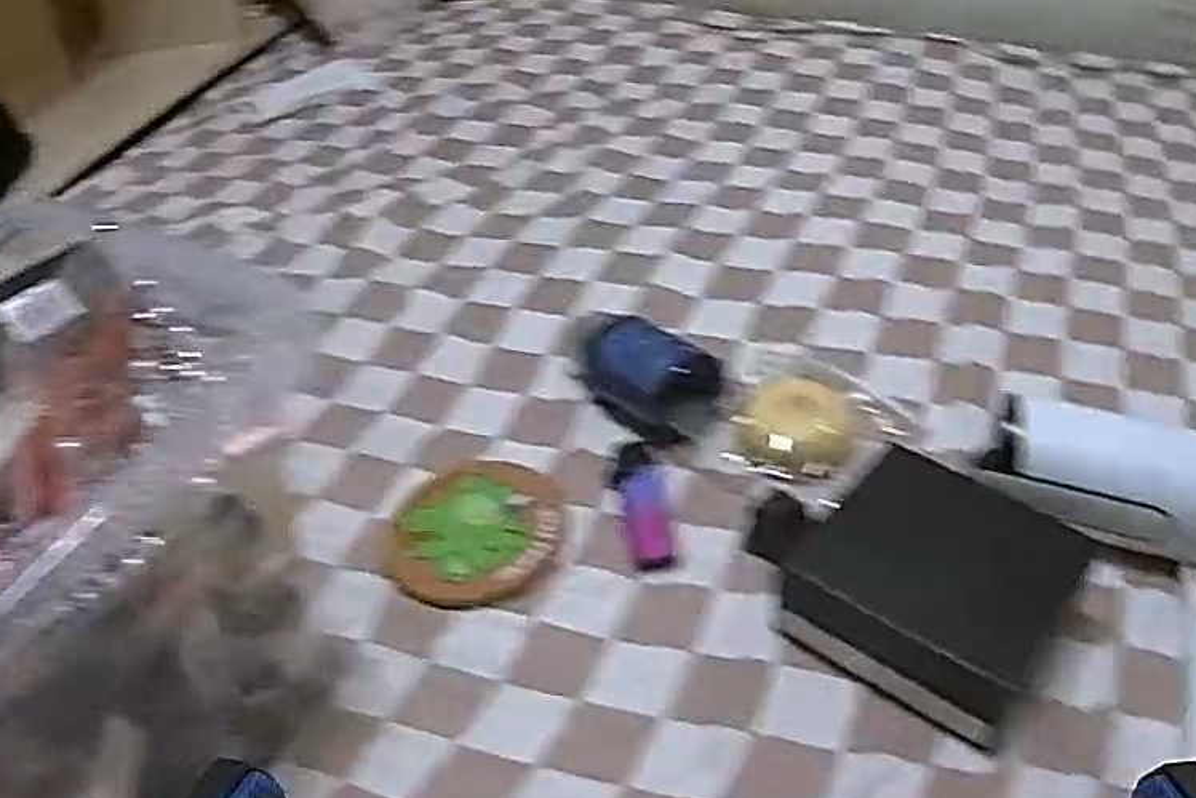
### What's the minimum gripper opening that fits around the black box near (929, 587), in cm? Round it. Leave out the unit.
11

### distance camera the black box near (929, 587)
Report lengths in cm. Round it. Leave out the unit.
41

